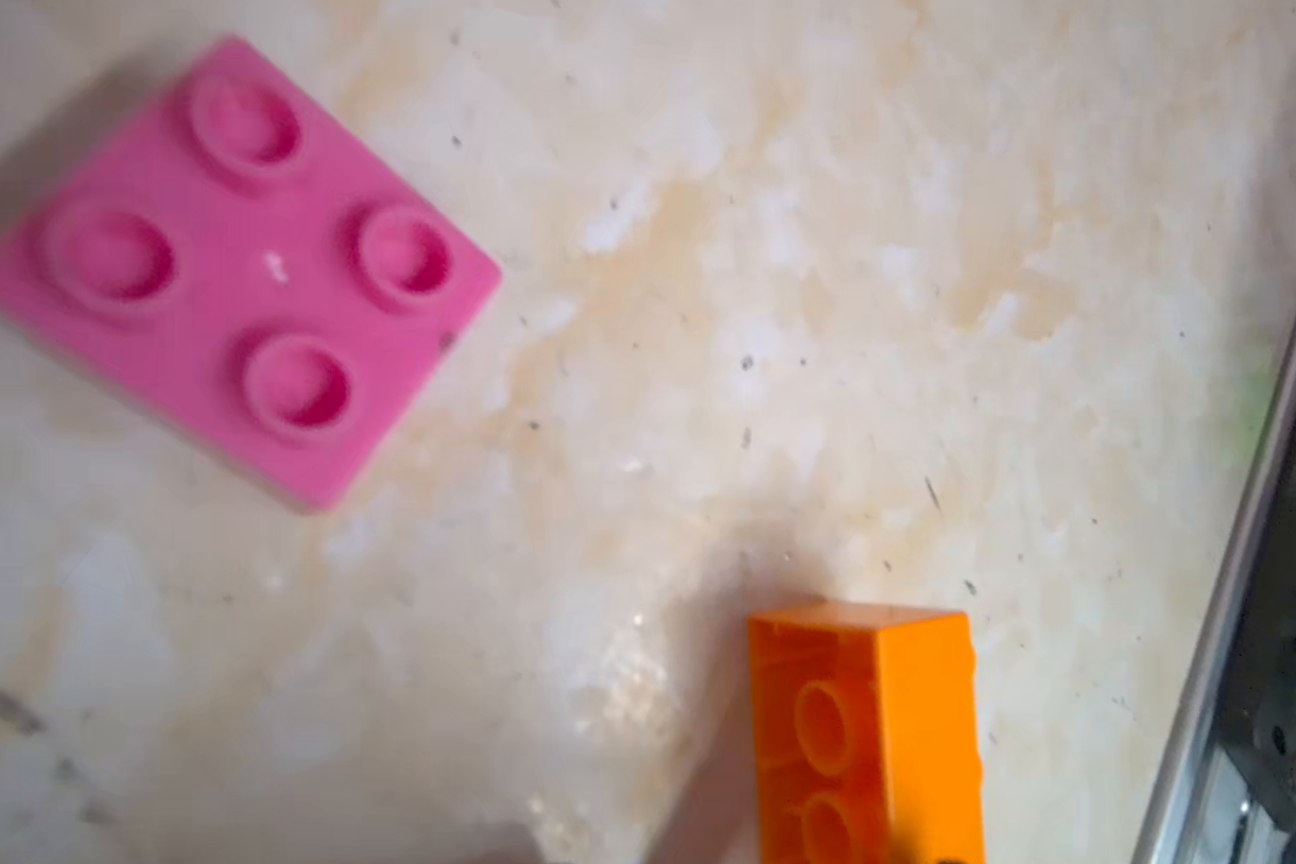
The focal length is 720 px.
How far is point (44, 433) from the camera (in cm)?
7.3
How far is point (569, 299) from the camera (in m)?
0.106
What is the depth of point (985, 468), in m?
0.158
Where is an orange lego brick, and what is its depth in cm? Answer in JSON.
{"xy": [859, 675], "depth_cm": 9.8}
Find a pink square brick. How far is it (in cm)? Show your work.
Location: (229, 259)
Edge pixels: (141, 400), (359, 142)
Size in the image = sqrt((359 - 141)^2 + (400 - 142)^2) = 338 px
True size: about 3.1 cm
Depth = focal length * true size / size in the image = 720 * 3.1 / 338 = 6.6 cm
